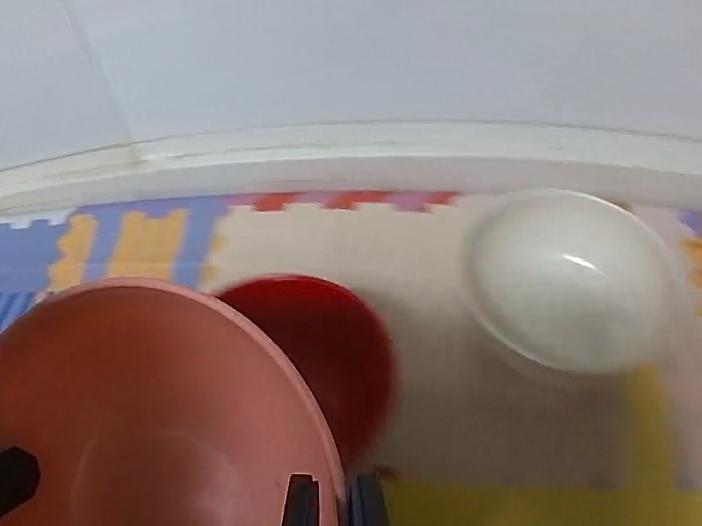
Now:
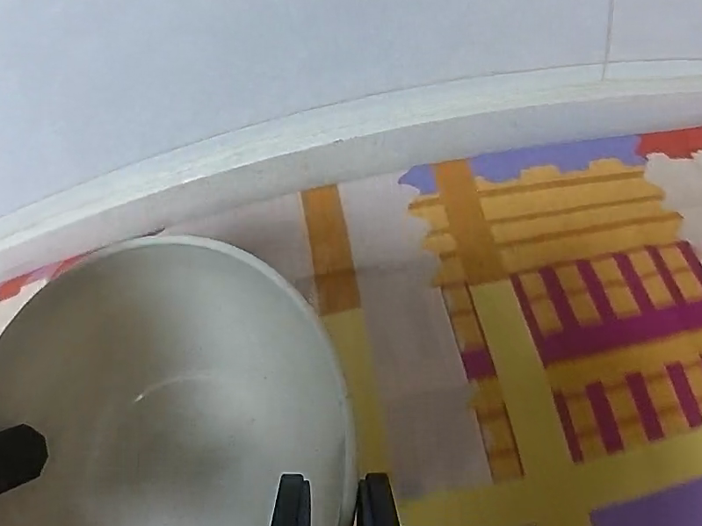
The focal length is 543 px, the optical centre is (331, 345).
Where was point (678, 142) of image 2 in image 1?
out of view
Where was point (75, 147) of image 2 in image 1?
[405, 86]
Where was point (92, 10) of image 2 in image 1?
out of view
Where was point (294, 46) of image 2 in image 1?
[638, 74]
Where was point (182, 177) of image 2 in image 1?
[497, 151]
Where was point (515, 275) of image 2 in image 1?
out of view
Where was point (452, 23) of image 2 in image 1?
out of view
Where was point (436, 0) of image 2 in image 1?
out of view
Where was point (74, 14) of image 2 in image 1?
out of view
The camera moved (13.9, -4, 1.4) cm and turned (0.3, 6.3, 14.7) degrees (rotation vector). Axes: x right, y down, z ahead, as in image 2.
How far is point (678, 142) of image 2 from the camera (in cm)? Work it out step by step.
In image 1: out of view, so can't triangulate
Estimated depth: about 32.1 cm
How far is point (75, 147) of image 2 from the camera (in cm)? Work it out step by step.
In image 1: (405, 86)
Lens distortion: too large to triangulate
Estimated depth: about 31.5 cm
